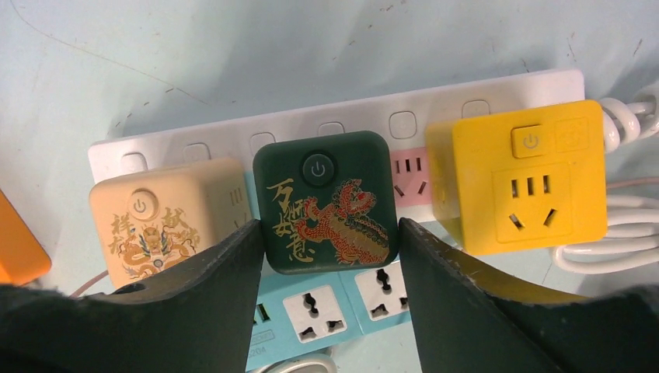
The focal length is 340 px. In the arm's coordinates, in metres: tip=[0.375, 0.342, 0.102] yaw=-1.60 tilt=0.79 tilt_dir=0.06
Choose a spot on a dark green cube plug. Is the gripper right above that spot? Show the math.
Dark green cube plug: pixel (321, 175)
Going straight down, the gripper lands at: (331, 226)
Error right in the picture ≈ -0.003 m
Error up in the picture ≈ 0.024 m
Picture right, in the arm's axes = (cos(yaw), sin(yaw)) = (cos(-1.60), sin(-1.60)) = (-0.029, -1.000)
Picture up, in the arm's axes = (-sin(yaw), cos(yaw)) = (1.000, -0.029)
Move = error right × picture right + error up × picture up = -0.003 × (-0.029, -1.000) + 0.024 × (1.000, -0.029) = (0.024, 0.002) m
New position = tip + move = (0.375, 0.342) + (0.024, 0.002) = (0.399, 0.344) m
Length of the move = √(0.024² + 0.002²) = 0.024 m
Lined up (within 0.02 m)? 0.024 ≥ 0.02, so no
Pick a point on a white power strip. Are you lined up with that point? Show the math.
White power strip: pixel (396, 116)
Going straight down, the gripper lands at: (331, 226)
Error right in the picture ≈ 0.033 m
Error up in the picture ≈ 0.054 m
Picture right, in the arm's axes = (cos(yaw), sin(yaw)) = (cos(-1.60), sin(-1.60)) = (-0.029, -1.000)
Picture up, in the arm's axes = (-sin(yaw), cos(yaw)) = (1.000, -0.029)
Move = error right × picture right + error up × picture up = 0.033 × (-0.029, -1.000) + 0.054 × (1.000, -0.029) = (0.053, -0.035) m
New position = tip + move = (0.375, 0.342) + (0.053, -0.035) = (0.428, 0.307) m
Length of the move = √(0.053² + (-0.035)²) = 0.064 m
Lined up (within 0.02 m)? 0.064 ≥ 0.02, so no
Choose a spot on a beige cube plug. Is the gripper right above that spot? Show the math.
Beige cube plug: pixel (168, 210)
Going straight down, the gripper lands at: (331, 226)
Error right in the picture ≈ -0.071 m
Error up in the picture ≈ 0.008 m
Picture right, in the arm's axes = (cos(yaw), sin(yaw)) = (cos(-1.60), sin(-1.60)) = (-0.029, -1.000)
Picture up, in the arm's axes = (-sin(yaw), cos(yaw)) = (1.000, -0.029)
Move = error right × picture right + error up × picture up = -0.071 × (-0.029, -1.000) + 0.008 × (1.000, -0.029) = (0.010, 0.071) m
New position = tip + move = (0.375, 0.342) + (0.010, 0.071) = (0.385, 0.413) m
Length of the move = √(0.010² + 0.071²) = 0.072 m
Lined up (within 0.02 m)? 0.072 ≥ 0.02, so no
